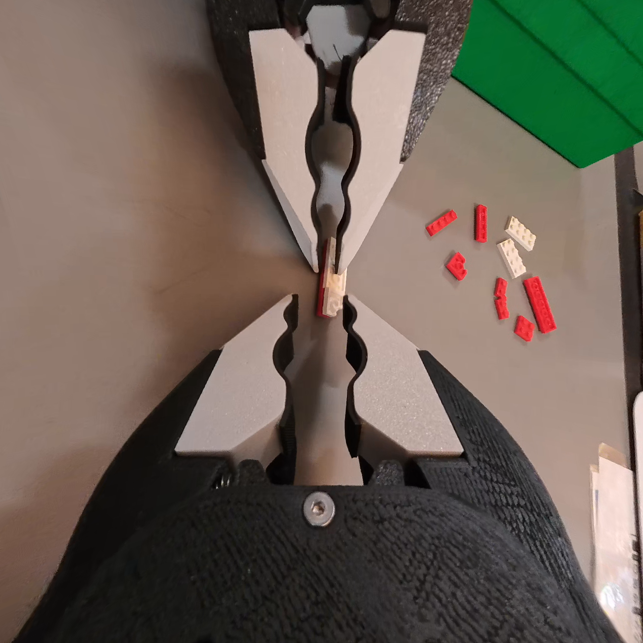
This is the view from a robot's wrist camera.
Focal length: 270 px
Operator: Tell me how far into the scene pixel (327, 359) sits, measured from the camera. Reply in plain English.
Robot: 160 millimeters, roughly.
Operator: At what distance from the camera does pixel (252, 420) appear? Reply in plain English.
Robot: Roughly 71 millimeters.
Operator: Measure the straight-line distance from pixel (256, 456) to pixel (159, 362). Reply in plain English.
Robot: It comes to 88 millimeters.
